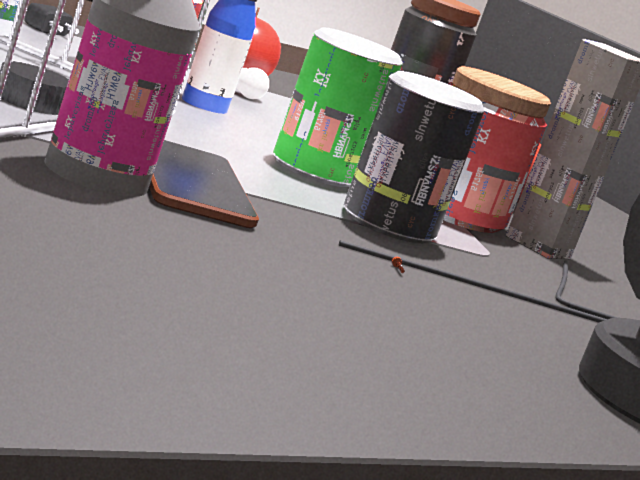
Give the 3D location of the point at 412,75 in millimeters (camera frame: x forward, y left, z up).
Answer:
(1118, -68, 122)

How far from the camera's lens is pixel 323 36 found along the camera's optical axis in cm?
117.4

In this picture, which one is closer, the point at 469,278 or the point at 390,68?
the point at 469,278

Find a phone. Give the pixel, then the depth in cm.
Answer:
(200, 185), 102.2 cm

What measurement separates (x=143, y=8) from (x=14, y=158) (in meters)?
0.13

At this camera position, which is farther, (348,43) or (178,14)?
(348,43)

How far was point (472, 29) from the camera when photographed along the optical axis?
4.317 feet

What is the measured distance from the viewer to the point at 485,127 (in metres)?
1.18

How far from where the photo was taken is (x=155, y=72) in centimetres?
94.6

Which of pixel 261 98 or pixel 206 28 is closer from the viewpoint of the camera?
pixel 206 28

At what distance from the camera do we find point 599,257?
1287mm

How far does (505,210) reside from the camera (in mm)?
1216

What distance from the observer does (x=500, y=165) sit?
119.4cm

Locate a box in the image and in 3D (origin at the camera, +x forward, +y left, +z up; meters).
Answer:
[576,150], at (1.199, -0.203, 0.071)

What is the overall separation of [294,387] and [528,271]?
43.9 cm

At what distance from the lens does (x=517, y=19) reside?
173.5 centimetres

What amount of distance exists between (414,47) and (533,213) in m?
0.19

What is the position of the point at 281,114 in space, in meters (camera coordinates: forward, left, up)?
(1.401, 0.036, 0.116)

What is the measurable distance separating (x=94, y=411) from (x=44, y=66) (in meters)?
0.42
